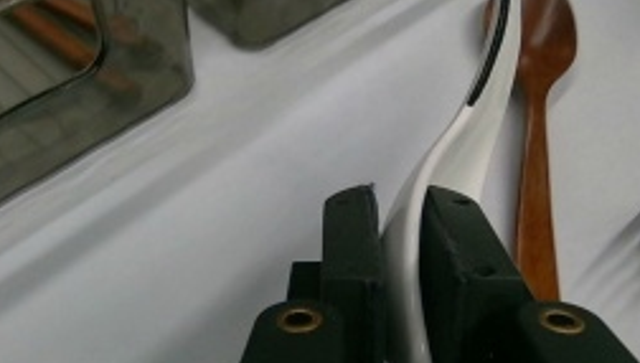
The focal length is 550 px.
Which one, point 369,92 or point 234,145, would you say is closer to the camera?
point 234,145

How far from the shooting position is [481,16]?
0.853 feet

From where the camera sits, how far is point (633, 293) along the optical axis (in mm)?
177

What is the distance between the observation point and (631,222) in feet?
0.64

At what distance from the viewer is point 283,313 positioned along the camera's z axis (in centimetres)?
6.9

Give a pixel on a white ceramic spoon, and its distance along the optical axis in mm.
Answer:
(471, 133), 108 mm

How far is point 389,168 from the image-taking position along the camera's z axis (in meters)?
0.20

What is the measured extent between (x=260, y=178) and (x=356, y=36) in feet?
0.29

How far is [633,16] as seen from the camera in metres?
0.27

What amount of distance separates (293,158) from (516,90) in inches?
4.03

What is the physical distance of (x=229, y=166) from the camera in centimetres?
19.4

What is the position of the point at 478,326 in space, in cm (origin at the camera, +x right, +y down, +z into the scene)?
(2.1, 1.9, 7.0)

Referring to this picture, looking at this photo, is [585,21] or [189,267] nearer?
[189,267]

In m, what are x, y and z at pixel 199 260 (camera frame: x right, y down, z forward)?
(-0.037, 0.024, 0.172)

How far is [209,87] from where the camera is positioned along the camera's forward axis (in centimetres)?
21.6

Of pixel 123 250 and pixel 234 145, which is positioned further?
pixel 234 145

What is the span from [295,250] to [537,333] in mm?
120

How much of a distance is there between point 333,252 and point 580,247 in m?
0.14
